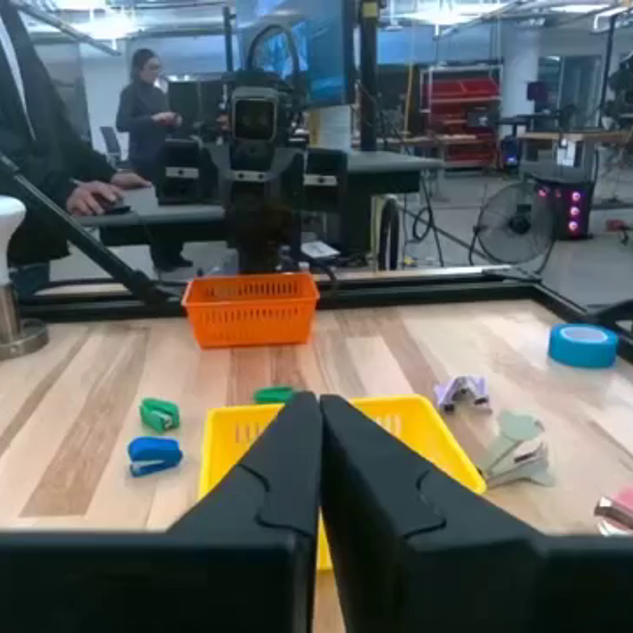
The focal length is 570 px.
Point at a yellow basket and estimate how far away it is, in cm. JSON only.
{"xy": [407, 415], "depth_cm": 39.0}
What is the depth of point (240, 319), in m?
0.635
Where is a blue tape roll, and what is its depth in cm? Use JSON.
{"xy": [582, 343], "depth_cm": 55.6}
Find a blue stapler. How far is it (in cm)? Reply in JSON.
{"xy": [155, 451], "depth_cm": 42.1}
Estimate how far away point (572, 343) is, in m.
0.563
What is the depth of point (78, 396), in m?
0.552
